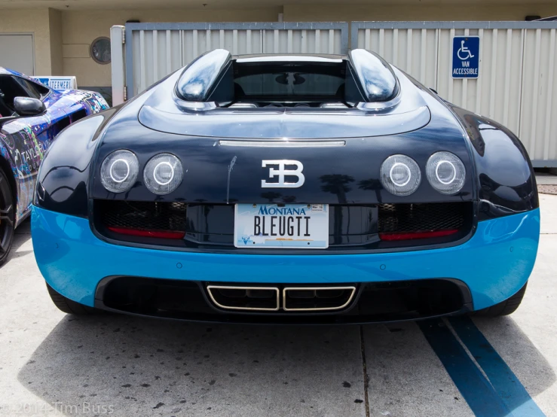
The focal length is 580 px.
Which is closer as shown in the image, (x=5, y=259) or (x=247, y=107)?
(x=247, y=107)

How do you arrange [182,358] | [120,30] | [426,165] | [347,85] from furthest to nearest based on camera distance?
[120,30], [347,85], [182,358], [426,165]

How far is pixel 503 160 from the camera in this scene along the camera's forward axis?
2070 millimetres

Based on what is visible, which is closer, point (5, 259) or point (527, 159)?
point (527, 159)

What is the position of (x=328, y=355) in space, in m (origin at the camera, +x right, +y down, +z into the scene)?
(0.20, 0.59, 2.33)

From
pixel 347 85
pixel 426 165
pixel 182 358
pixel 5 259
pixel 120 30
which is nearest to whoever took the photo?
pixel 426 165

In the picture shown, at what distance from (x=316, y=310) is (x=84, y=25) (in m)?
15.5

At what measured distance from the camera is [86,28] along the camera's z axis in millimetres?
15516

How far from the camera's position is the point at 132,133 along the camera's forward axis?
6.72 feet

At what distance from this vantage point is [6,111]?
4.26 meters

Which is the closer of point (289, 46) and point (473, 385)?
point (473, 385)

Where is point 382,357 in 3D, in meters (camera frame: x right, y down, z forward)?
(0.41, 0.60, 2.32)

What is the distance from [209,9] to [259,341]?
45.3 ft

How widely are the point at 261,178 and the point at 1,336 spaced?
4.83ft

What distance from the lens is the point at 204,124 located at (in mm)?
2068

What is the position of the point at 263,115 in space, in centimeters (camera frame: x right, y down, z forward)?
(-6, -34, 214)

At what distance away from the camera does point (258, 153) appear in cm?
189

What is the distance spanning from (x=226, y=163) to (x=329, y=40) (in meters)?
6.47

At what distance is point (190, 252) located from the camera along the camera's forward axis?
1.87 metres

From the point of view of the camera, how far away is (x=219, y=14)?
49.1 feet

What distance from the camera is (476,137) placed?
212 cm

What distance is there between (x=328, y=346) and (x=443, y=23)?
644cm

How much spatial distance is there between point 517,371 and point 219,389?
112 centimetres
